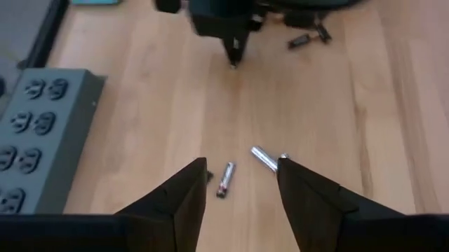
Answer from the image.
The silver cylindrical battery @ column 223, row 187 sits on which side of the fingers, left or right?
left
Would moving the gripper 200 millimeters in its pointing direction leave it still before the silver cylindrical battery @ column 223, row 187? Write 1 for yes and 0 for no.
0
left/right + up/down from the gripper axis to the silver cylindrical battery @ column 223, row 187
14 millimeters to the left and 97 millimeters down
